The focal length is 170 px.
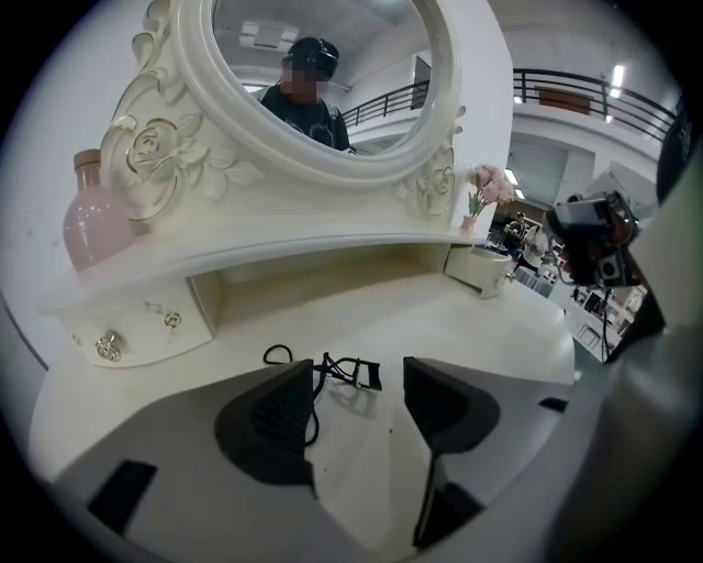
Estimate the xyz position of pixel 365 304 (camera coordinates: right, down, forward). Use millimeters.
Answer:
(14, 32, 224)

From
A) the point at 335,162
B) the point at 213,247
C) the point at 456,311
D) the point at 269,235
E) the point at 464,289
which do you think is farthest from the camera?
the point at 464,289

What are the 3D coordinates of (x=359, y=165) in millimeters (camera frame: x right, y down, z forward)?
(8, -174, 221)

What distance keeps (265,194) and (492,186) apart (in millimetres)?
491

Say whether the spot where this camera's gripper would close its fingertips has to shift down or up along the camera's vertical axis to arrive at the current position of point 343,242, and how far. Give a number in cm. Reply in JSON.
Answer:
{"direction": "up", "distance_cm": 9.0}

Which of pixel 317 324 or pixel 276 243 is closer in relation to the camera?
pixel 276 243

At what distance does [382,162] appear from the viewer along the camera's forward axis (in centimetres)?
23.7

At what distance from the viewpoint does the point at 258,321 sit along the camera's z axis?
168mm

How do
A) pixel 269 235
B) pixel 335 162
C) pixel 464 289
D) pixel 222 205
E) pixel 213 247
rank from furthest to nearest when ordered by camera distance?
pixel 464 289 > pixel 335 162 > pixel 222 205 > pixel 269 235 > pixel 213 247

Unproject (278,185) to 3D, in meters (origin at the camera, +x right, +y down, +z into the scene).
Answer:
(-0.099, -0.125, 0.188)

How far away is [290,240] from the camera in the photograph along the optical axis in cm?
12.5

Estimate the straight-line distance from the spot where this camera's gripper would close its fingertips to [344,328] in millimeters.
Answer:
73

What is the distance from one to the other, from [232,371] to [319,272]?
0.20 metres

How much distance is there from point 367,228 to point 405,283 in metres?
0.14

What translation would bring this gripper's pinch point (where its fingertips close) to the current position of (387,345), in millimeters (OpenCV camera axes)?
(26, 15, 55)

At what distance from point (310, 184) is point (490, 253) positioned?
43.4cm

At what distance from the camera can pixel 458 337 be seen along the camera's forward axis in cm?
18.3

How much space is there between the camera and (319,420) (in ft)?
0.32

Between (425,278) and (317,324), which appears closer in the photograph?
(317,324)

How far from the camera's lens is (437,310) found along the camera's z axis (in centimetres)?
22.7

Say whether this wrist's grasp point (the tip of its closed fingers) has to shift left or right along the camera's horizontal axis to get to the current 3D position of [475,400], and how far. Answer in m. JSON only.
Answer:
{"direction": "right", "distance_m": 0.030}

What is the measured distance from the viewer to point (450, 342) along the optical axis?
17.5 cm

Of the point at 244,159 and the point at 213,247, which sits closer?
the point at 213,247

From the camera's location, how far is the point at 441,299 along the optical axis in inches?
10.01

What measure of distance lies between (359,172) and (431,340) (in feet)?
0.83

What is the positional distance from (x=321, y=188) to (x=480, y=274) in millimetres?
316

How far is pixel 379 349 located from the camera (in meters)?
0.16
